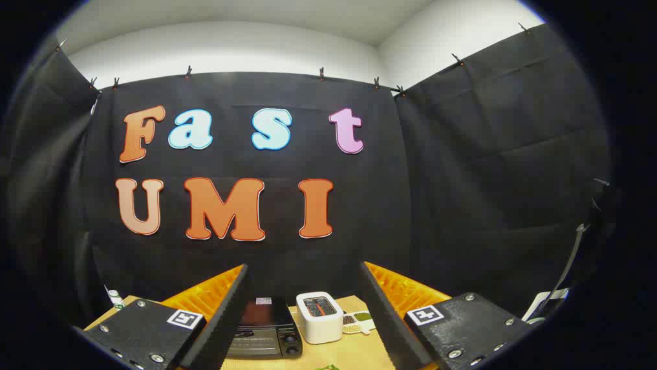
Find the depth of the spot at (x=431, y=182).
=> Close to 103.0 centimetres.
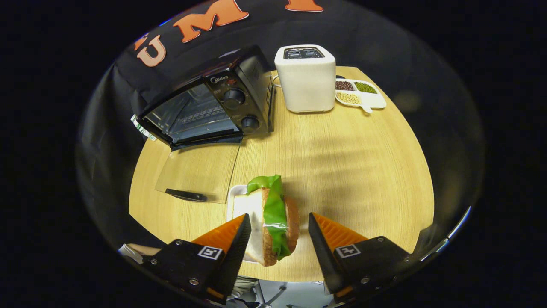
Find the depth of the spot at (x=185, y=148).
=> Close to 37.4 centimetres.
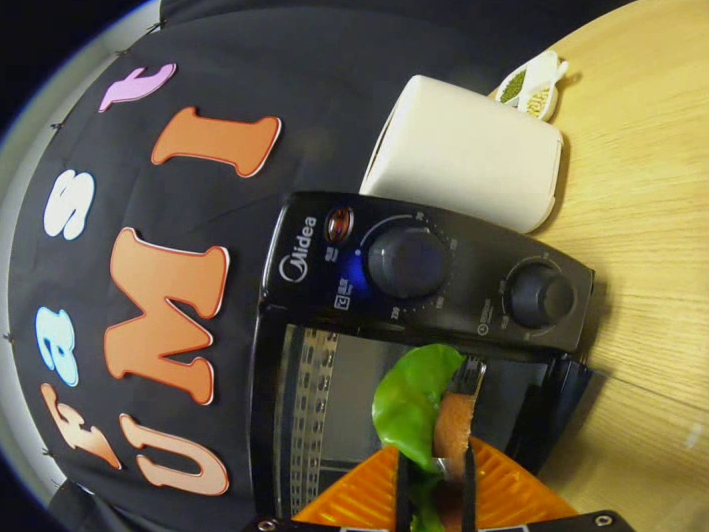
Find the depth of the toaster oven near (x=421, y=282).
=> Close to 12.3 centimetres.
